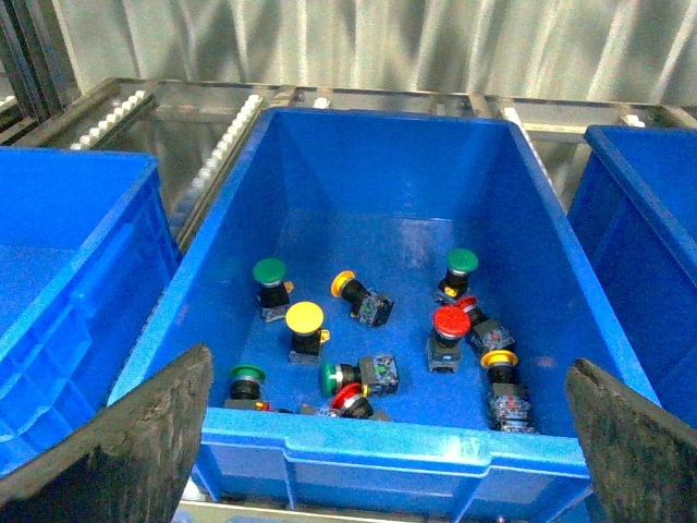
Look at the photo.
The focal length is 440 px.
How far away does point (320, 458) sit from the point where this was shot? 26.1 cm.
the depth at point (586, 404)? 9.2 cm.
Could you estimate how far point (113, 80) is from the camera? 100.0 cm.
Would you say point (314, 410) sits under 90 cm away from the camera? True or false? True.
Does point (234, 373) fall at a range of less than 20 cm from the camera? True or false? False.
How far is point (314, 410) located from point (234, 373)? 9.4 cm.
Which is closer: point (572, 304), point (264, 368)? Point (572, 304).
